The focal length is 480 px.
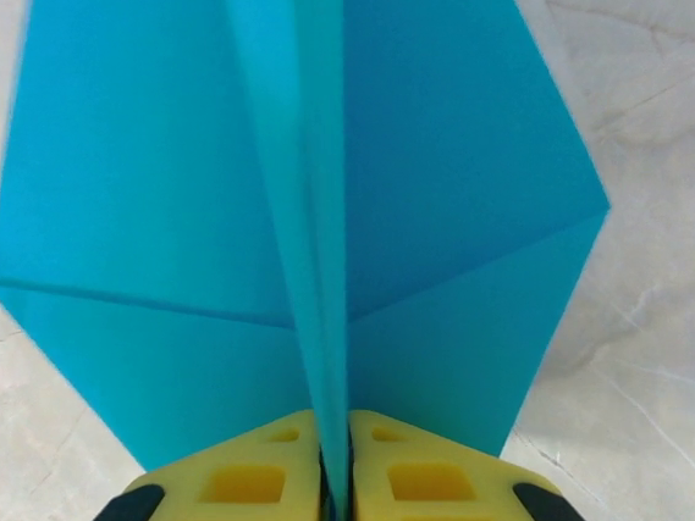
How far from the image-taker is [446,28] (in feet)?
0.26

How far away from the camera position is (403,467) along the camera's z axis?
70 mm

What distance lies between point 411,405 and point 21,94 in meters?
0.10

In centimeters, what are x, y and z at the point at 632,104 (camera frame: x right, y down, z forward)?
(4.9, -2.7, 8.4)

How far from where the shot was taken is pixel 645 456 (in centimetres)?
9.8

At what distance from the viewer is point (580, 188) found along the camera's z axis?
8.6cm

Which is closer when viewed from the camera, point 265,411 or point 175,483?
point 175,483

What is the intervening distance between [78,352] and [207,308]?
0.04 metres

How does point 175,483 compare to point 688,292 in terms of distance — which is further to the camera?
point 688,292

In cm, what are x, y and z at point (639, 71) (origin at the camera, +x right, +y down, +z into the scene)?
(5.0, -3.3, 8.3)

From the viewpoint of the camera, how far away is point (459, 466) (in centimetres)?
6.9

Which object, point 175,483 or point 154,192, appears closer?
point 175,483

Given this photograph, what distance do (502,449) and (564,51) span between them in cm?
7.8

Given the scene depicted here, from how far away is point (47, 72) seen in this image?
0.309 ft

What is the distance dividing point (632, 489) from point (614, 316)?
0.123 feet

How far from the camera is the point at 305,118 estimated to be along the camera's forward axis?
0.255 feet

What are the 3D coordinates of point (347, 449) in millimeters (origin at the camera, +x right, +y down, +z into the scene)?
(0, 28, 72)

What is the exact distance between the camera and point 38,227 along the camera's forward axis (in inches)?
4.03

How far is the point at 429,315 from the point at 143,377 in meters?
0.07

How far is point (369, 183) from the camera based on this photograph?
8.3cm
